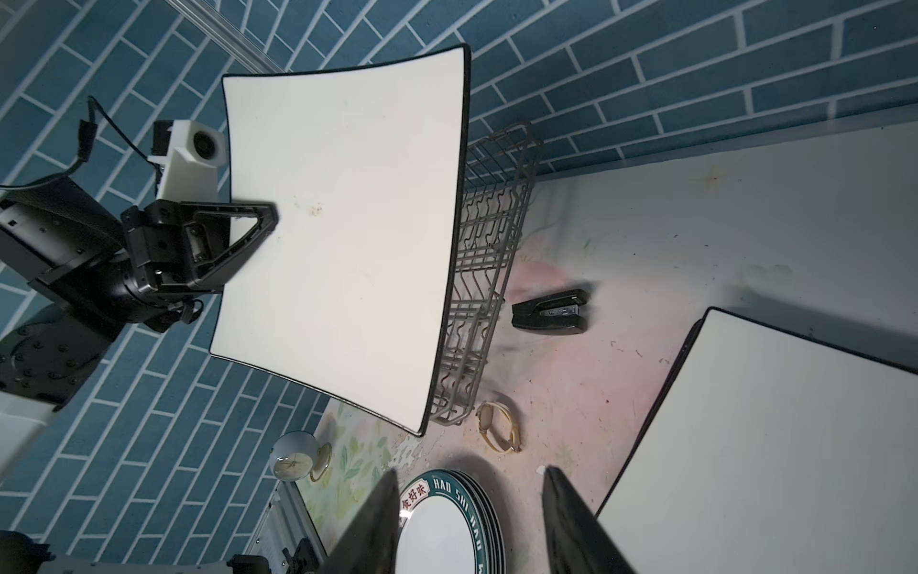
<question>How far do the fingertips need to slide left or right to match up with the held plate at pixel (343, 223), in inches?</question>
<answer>3.3 inches to the left</answer>
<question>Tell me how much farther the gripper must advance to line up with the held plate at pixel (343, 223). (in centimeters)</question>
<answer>15.6 centimeters</answer>
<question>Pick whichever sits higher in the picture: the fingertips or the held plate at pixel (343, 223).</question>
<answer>the held plate at pixel (343, 223)</answer>
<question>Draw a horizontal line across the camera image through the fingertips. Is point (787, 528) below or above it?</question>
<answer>below</answer>
